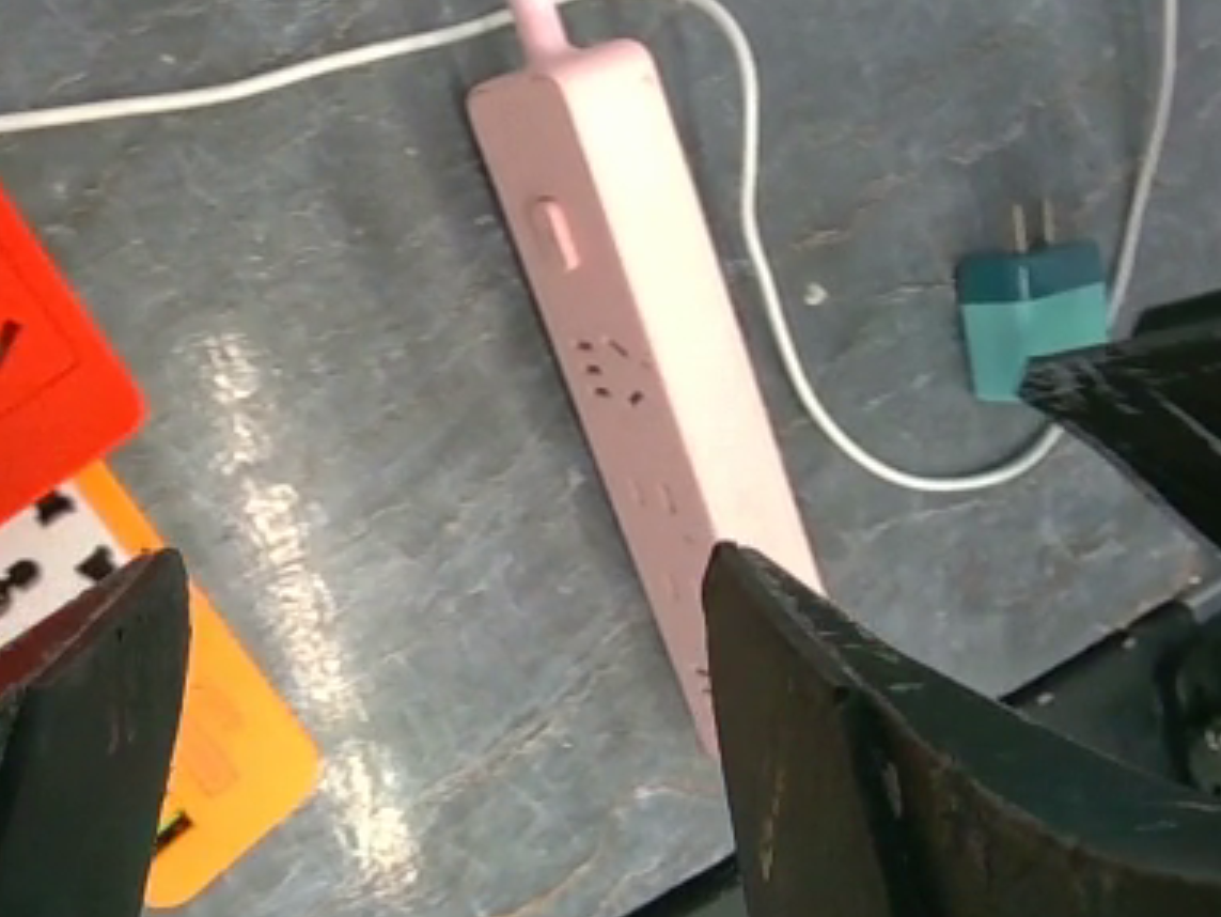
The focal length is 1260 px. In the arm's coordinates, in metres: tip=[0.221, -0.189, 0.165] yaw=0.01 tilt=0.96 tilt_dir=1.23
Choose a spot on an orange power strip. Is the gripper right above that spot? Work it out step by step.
Orange power strip: pixel (241, 774)
Where the gripper would land: (153, 492)
Offset right in the picture ≈ 0.012 m
Offset up in the picture ≈ -0.059 m
Picture right, in the arm's axes = (cos(yaw), sin(yaw)) = (cos(0.01), sin(0.01)) = (1.000, 0.010)
Picture up, in the arm's axes = (-sin(yaw), cos(yaw)) = (-0.010, 1.000)
Move = offset right × picture right + offset up × picture up = 0.012 × (1.000, 0.010) + (-0.059) × (-0.010, 1.000) = (0.013, -0.059) m
Target = tip + move = (0.221, -0.189) + (0.013, -0.059) = (0.234, -0.248) m
Distance to move = √(0.013² + (-0.059)²) = 0.060 m
Lined up (within 0.02 m)? 0.060 ≥ 0.02, so no
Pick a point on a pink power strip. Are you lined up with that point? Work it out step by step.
Pink power strip: pixel (578, 133)
Where the gripper would land: (153, 492)
Offset right in the picture ≈ 0.078 m
Offset up in the picture ≈ 0.077 m
Picture right, in the arm's axes = (cos(yaw), sin(yaw)) = (cos(0.01), sin(0.01)) = (1.000, 0.010)
Picture up, in the arm's axes = (-sin(yaw), cos(yaw)) = (-0.010, 1.000)
Move = offset right × picture right + offset up × picture up = 0.078 × (1.000, 0.010) + 0.077 × (-0.010, 1.000) = (0.077, 0.078) m
Target = tip + move = (0.221, -0.189) + (0.077, 0.078) = (0.298, -0.111) m
Distance to move = √(0.077² + 0.078²) = 0.110 m
Lined up (within 0.02 m)? 0.110 ≥ 0.02, so no
